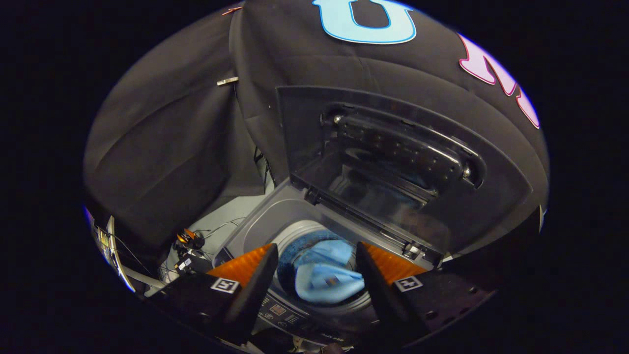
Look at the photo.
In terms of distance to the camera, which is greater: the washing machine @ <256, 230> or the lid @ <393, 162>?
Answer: washing machine
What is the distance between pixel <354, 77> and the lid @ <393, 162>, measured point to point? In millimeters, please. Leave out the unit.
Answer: 400
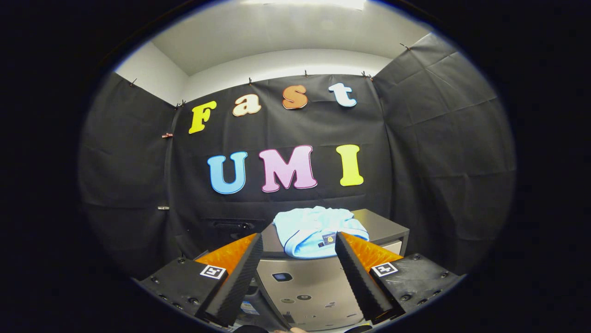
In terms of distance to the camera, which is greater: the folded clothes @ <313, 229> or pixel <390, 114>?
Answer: pixel <390, 114>
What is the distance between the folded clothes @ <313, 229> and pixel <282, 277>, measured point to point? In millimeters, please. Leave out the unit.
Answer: 178
